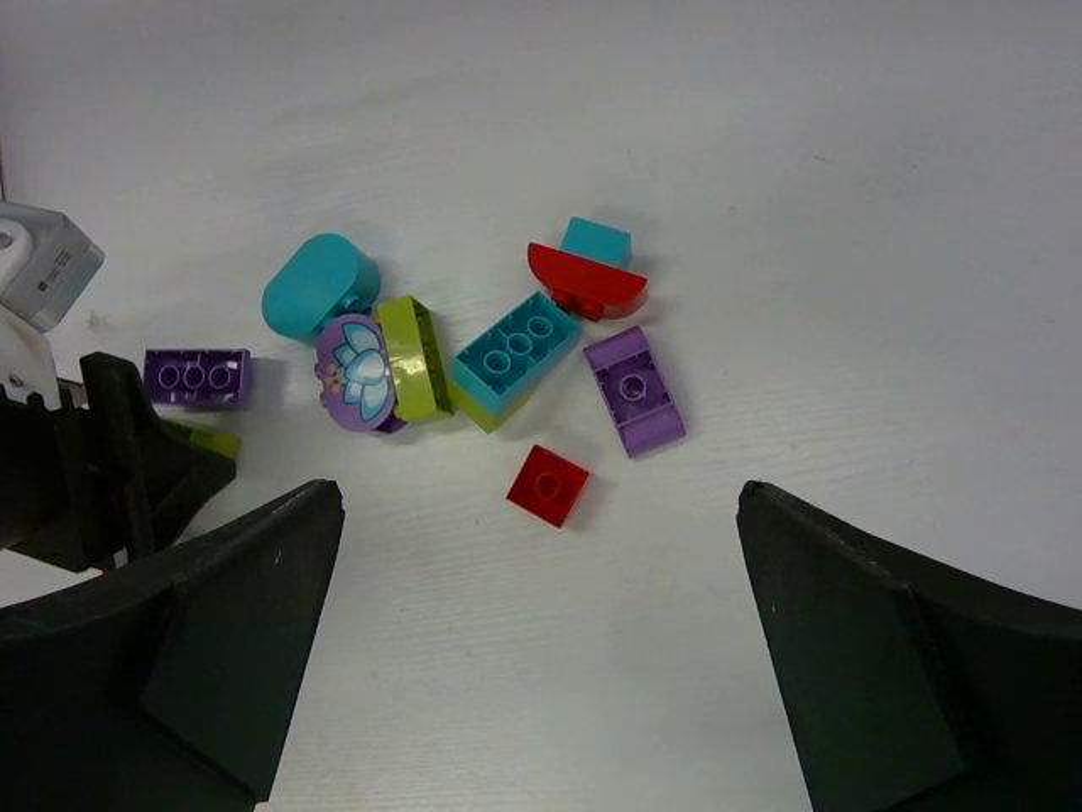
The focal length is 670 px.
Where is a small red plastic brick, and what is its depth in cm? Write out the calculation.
Position in the image: (546, 489)
Endpoints: (521, 471), (575, 500)
Apparent size = √((575 − 521)² + (500 − 471)²) = 61 px
Real size ≈ 3.0 cm
Depth = focal length × real size / apparent size = 670 × 3.0 / 61 = 33.0 cm
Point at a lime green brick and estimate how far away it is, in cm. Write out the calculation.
Position in the image: (408, 329)
Endpoints: (397, 297), (426, 417)
Apparent size = √((426 − 397)² + (417 − 297)²) = 123 px
Real size ≈ 6.5 cm
Depth = focal length × real size / apparent size = 670 × 6.5 / 123 = 35.4 cm
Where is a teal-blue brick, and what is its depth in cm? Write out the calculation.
Position in the image: (524, 345)
Endpoints: (494, 325), (538, 379)
Apparent size = √((538 − 494)² + (379 − 325)²) = 70 px
Real size ≈ 3.5 cm
Depth = focal length × real size / apparent size = 670 × 3.5 / 70 = 33.5 cm
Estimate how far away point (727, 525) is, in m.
0.335
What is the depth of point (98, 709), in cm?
7.1
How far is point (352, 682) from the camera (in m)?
0.357
